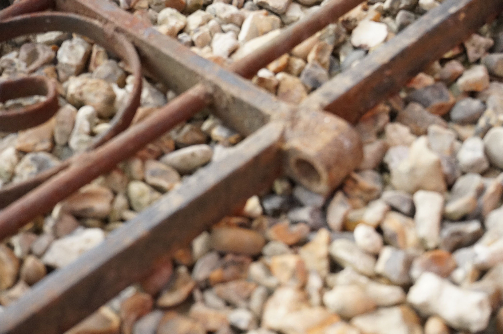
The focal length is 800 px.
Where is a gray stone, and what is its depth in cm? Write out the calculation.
Location: (450, 302)
Edges: (412, 287), (488, 318)
Apparent size = sqrt((488 - 412)^2 + (318 - 287)^2) = 82 px
Physical size: about 3.9 cm
Depth = focal length * physical size / apparent size = 800 * 3.9 / 82 = 38.0 cm
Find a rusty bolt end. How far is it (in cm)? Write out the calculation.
Location: (320, 149)
Edges: (299, 110), (339, 184)
Apparent size = sqrt((339 - 299)^2 + (184 - 110)^2) = 84 px
Physical size: about 4.6 cm
Depth = focal length * physical size / apparent size = 800 * 4.6 / 84 = 43.8 cm
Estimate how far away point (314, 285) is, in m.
0.41
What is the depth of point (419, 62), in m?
0.50
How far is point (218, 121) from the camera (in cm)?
50.4
